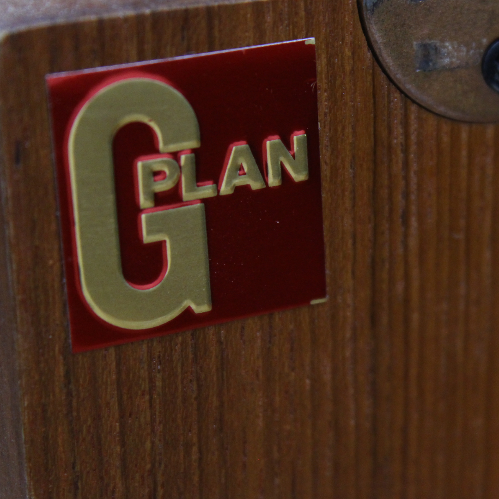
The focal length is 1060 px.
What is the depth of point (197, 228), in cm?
10.4
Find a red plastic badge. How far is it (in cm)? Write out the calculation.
Location: (189, 191)
Opposite edges: (79, 351), (286, 42)
Span in the image = √((286 - 79)² + (351 - 42)²) = 372 px
Real span ≈ 3.6 cm
Depth = focal length · real span / span in the image = 1060 · 3.6 / 372 = 10.3 cm
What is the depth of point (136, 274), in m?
0.10
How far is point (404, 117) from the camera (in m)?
0.11
